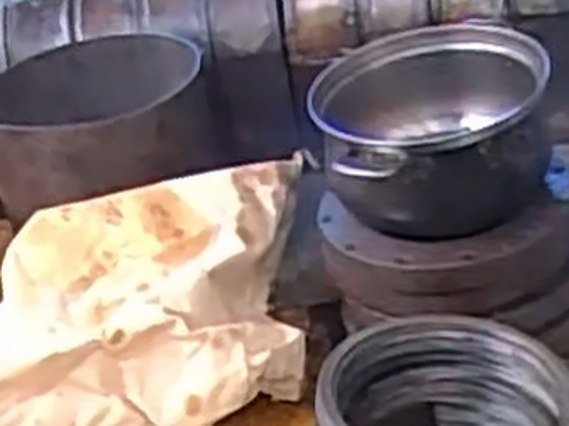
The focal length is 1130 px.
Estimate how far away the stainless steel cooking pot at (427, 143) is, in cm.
107.6
